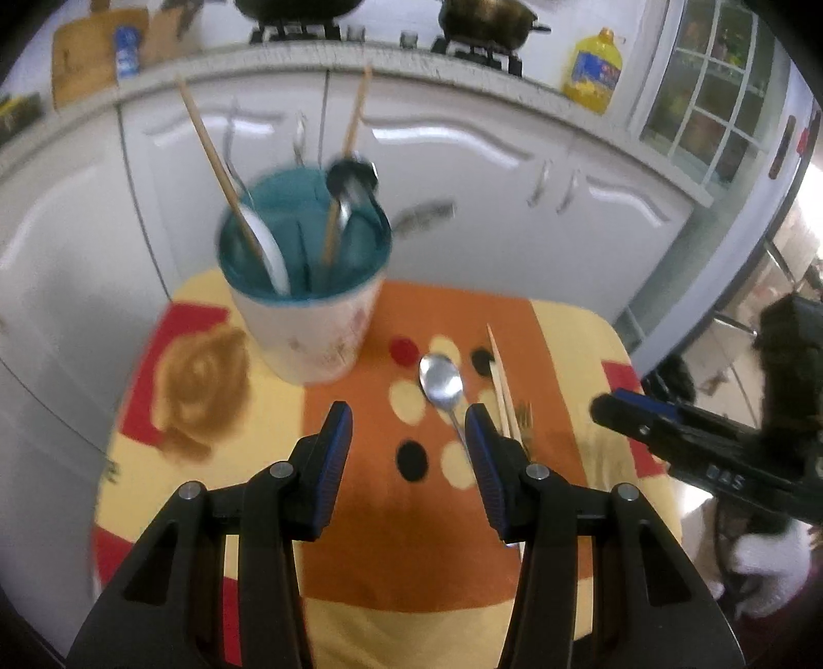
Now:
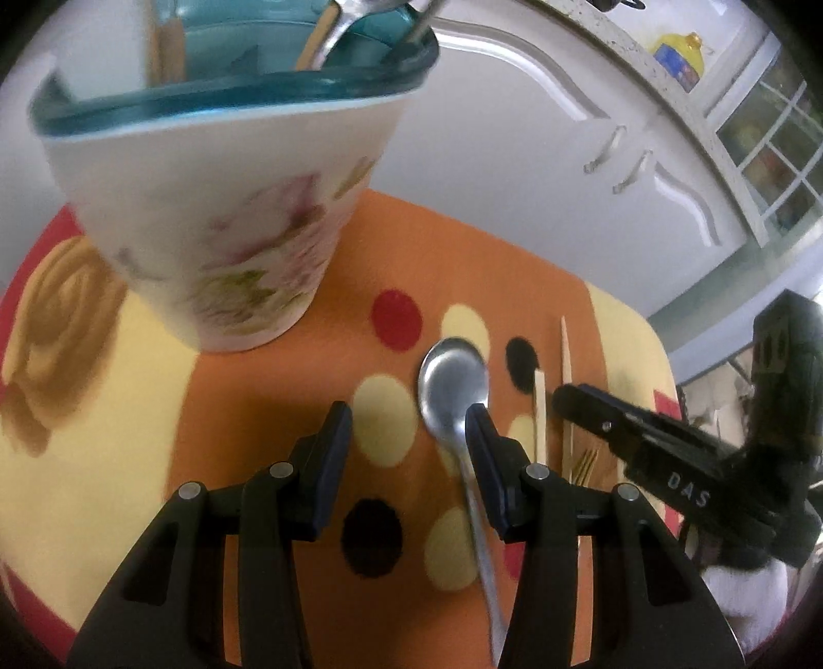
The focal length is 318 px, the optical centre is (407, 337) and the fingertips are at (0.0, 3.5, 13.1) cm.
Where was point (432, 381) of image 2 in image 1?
[426, 378]
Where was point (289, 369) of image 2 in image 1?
[354, 387]
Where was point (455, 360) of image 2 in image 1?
[436, 365]
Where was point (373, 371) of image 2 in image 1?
[396, 379]
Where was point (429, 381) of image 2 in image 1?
[425, 377]
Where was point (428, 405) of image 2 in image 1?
[427, 391]
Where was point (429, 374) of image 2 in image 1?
[424, 374]
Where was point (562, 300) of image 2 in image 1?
[510, 318]
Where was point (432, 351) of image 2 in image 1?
[424, 363]
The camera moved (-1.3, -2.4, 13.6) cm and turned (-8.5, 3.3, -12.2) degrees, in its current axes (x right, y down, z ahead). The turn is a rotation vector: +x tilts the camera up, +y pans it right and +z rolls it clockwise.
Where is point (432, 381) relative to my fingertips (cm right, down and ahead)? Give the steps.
In image 1: (426, 378)
Lens distortion: small
Without the rotation = (426, 378) rotated by (8.5, -3.3, 12.2) degrees = (404, 332)
Disparity in y = 332 - 381 = -49 px
Pixels from centre = 332 - 337 = -5 px
Depth = (focal length × move down - pixels from centre × move ahead) / disparity = (318 × (-2.4) - (-5) × 13.6) / (-49) = (-763.2 - (-68)) / (-49) = -695.2 / (-49) = 14.2 cm
Right of the camera = (x - centre x) × depth / focal length = (432 - 407) × 14.2 / 318 = 1.1 cm
Down from the camera = (y - centre y) × depth / focal length = (381 - 337) × 14.2 / 318 = 2.0 cm
From the fingertips = (right, down, depth) - fingertips = (1.1, 2.0, 14.2) - (0.0, 3.5, 13.1) = (1.1, -1.5, 1.1) cm
Between the fingers? maybe
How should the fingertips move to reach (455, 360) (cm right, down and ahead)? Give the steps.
In image 1: (436, 365)
Lens distortion: small
Without the rotation = (436, 365) rotated by (8.5, -3.3, 12.2) degrees = (416, 322)
Disparity in x = 416 - 455 = -39 px
Pixels from centre = 416 - 407 = 9 px
Depth = (focal length × move right - pixels from centre × move ahead) / disparity = (318 × (-1.3) - 9 × 13.6) / (-39) = (-413.4 - 122.4) / (-39) = -535.8 / (-39) = 13.7 cm
Right of the camera = (x - centre x) × depth / focal length = (455 - 407) × 13.7 / 318 = 2.1 cm
Down from the camera = (y - centre y) × depth / focal length = (360 - 337) × 13.7 / 318 = 1.0 cm
From the fingertips = (right, down, depth) - fingertips = (2.1, 1.0, 13.7) - (0.0, 3.5, 13.1) = (2.1, -2.5, 0.6) cm
Between the fingers? no
